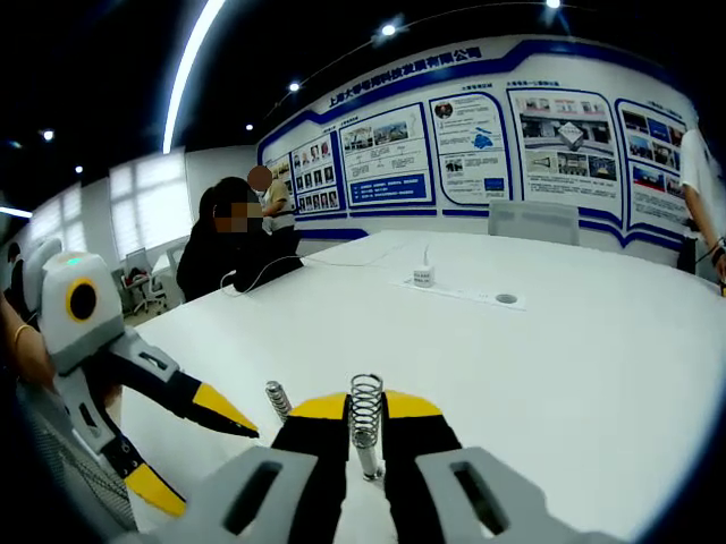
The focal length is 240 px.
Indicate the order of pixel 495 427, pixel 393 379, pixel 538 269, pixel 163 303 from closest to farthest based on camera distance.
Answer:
pixel 495 427 < pixel 393 379 < pixel 538 269 < pixel 163 303

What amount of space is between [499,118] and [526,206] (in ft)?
4.19

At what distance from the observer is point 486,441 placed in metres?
0.15

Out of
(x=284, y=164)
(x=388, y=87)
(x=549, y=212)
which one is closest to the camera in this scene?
(x=549, y=212)

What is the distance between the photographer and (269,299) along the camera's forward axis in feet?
1.69

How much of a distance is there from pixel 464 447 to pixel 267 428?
0.18 meters

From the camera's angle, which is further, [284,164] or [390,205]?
[284,164]

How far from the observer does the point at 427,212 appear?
229.4 centimetres

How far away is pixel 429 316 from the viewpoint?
0.37 meters

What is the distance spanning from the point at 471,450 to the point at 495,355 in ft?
0.80

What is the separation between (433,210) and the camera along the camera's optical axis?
223.4 cm

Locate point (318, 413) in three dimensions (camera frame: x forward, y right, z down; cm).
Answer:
(7.9, -1.9, 5.1)

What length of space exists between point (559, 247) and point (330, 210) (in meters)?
2.96

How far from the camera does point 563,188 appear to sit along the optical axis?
4.329 ft

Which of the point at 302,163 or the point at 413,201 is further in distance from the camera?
the point at 302,163

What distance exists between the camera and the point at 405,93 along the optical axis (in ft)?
6.09

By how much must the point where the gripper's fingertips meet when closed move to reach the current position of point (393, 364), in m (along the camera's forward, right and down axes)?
(0.146, 0.027, 0.039)

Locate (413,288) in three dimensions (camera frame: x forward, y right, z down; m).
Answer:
(0.480, 0.094, 0.017)

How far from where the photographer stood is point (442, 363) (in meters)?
0.26

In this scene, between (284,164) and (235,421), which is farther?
(284,164)

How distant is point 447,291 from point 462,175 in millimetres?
1886

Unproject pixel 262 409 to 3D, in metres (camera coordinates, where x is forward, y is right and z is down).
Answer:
(0.212, -0.113, 0.140)

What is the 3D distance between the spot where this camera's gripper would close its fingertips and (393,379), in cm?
13.4

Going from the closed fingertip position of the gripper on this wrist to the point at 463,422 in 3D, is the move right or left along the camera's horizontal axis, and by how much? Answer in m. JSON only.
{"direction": "right", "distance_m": 0.083}

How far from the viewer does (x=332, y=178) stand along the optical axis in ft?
9.71

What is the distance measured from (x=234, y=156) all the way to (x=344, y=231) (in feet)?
9.79

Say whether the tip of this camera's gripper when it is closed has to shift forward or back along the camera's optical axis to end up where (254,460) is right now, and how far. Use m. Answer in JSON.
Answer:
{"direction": "back", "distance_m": 0.079}
